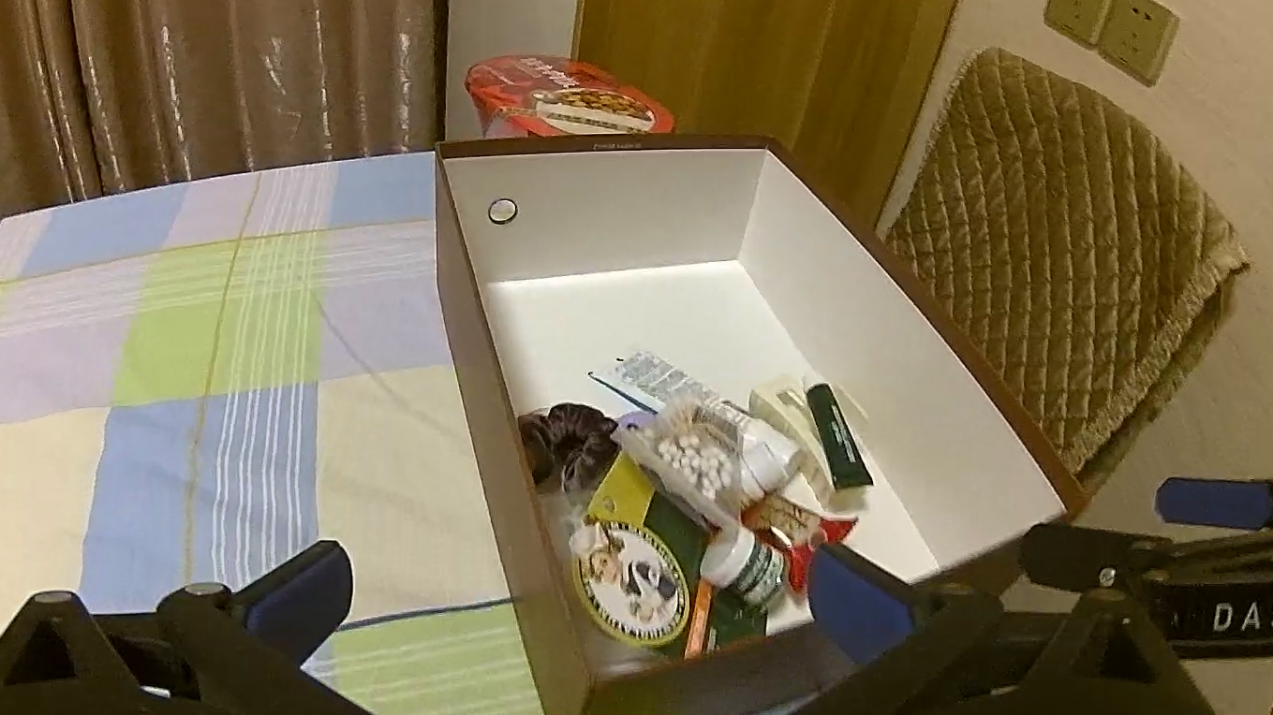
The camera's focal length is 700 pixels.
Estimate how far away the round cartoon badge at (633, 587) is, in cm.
30.9
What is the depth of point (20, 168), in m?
1.106
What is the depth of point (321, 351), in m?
0.425
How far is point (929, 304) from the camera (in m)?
0.348
